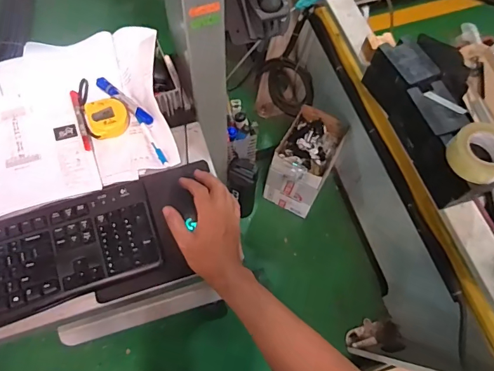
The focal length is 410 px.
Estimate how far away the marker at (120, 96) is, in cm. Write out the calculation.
Edge pixels: (97, 78), (151, 124)
Actual size parallel to the image plane ≈ 12.1 cm
Size in the image = √((151 - 97)² + (124 - 78)²) = 71 px
Depth = focal length × actual size / size in the image = 410 × 12.1 / 71 = 69.9 cm
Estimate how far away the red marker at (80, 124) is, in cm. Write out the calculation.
Edge pixels: (72, 90), (89, 151)
Actual size parallel to the image plane ≈ 10.6 cm
Size in the image = √((89 - 72)² + (151 - 90)²) = 63 px
Depth = focal length × actual size / size in the image = 410 × 10.6 / 63 = 69.0 cm
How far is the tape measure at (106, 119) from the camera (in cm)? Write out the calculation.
Edge pixels: (84, 118), (130, 118)
Actual size parallel to the image plane ≈ 7.8 cm
Size in the image = 130 - 84 = 46 px
Depth = focal length × actual size / size in the image = 410 × 7.8 / 46 = 69.5 cm
